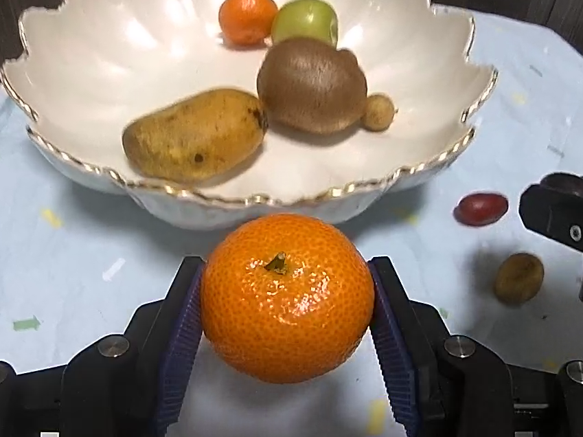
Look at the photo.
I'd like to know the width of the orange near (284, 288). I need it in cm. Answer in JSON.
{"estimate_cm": 4.3}
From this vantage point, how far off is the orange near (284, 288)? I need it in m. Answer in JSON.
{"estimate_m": 0.093}
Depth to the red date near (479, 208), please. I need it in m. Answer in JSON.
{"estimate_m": 0.215}
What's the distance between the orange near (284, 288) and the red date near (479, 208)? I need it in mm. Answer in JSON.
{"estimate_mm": 162}
